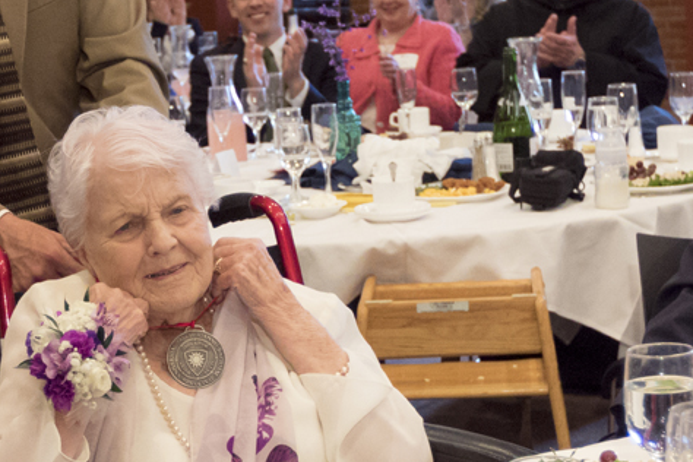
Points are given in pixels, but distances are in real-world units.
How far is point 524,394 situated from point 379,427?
1.47m

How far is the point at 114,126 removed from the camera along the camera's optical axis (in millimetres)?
2147

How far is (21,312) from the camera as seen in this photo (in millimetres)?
2080

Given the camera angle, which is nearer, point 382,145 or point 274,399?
point 274,399

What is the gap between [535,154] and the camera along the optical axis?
4.03 metres

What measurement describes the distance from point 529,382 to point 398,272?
0.50 meters

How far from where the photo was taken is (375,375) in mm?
2110

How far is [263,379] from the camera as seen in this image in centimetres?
211

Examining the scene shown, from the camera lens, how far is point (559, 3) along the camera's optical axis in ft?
19.8

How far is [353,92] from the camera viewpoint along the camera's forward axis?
5769mm

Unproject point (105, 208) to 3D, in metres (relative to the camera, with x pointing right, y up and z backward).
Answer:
(-0.35, 0.03, -2.11)

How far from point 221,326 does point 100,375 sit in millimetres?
403

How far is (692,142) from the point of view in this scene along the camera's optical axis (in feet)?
14.4

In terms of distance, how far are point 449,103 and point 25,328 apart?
3.90 m

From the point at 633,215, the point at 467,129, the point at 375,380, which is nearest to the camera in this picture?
the point at 375,380

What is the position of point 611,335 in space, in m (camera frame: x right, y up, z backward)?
(0.69, -0.27, -3.85)

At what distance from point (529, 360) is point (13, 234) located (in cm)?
165

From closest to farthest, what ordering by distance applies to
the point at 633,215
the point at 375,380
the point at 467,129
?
the point at 375,380, the point at 633,215, the point at 467,129

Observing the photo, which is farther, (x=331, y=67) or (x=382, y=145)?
(x=331, y=67)

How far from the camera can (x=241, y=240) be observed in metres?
2.18

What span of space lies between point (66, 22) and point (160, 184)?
1.61 feet

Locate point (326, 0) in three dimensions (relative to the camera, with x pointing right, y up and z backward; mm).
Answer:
(-172, 1986, -12441)

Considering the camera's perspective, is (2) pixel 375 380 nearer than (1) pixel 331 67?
Yes
